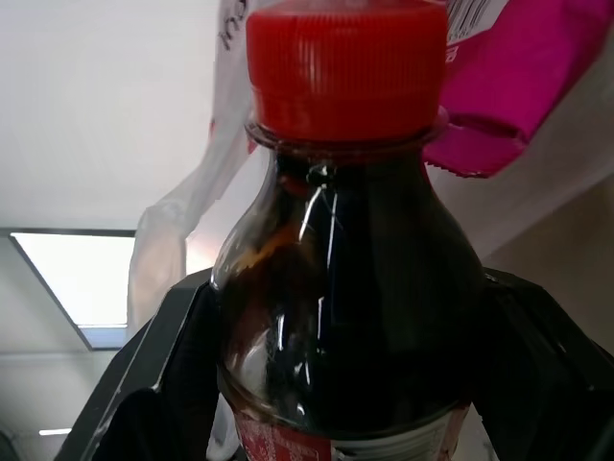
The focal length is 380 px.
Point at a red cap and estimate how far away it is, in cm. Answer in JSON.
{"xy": [345, 67], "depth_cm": 5.4}
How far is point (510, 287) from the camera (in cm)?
7.3
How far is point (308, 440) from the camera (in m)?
0.066
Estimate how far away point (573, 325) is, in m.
0.063
